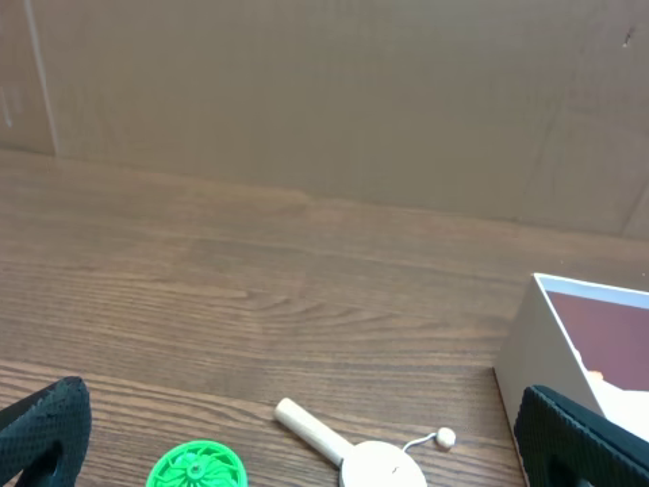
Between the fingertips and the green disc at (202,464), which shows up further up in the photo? the fingertips
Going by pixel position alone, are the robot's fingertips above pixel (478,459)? yes
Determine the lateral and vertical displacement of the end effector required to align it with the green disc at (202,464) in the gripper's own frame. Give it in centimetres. left 5.5 centimetres / down 13.5 centimetres
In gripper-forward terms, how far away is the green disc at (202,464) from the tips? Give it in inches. ~3.4 inches
